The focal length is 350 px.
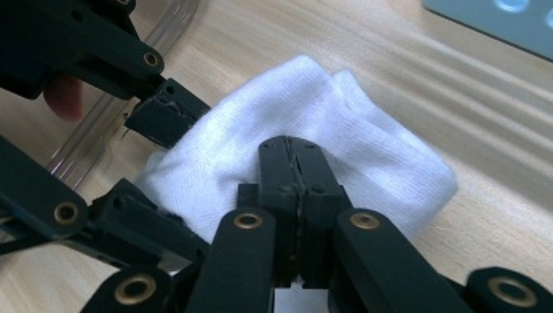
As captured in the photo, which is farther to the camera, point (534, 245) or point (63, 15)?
point (534, 245)

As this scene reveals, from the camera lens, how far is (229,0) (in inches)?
6.29

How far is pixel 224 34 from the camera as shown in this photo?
15.6cm

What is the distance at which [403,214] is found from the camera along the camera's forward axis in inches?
3.30

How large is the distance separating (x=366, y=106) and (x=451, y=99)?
57 mm

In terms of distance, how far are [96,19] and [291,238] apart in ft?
0.266

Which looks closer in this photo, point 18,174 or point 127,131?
point 18,174

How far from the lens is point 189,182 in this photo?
84 millimetres

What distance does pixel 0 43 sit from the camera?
0.091 m

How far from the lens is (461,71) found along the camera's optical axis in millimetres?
128

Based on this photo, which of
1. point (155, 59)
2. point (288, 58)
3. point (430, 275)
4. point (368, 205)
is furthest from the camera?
point (288, 58)

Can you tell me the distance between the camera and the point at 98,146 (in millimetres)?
154

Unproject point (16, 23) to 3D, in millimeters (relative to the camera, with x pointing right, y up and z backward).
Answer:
(-68, 35, -85)

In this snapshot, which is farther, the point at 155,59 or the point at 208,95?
the point at 208,95

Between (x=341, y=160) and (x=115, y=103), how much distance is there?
4.70 inches

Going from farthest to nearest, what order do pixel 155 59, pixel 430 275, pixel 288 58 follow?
1. pixel 288 58
2. pixel 155 59
3. pixel 430 275

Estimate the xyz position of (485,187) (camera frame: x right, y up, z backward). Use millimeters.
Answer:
(68, -10, -117)

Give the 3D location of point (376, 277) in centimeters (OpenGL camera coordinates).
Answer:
(1.5, -1.8, -5.3)

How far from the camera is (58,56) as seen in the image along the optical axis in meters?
0.094

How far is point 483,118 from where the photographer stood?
12.3 cm

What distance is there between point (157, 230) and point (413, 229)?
6.3 cm

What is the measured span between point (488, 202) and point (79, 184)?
0.529 ft
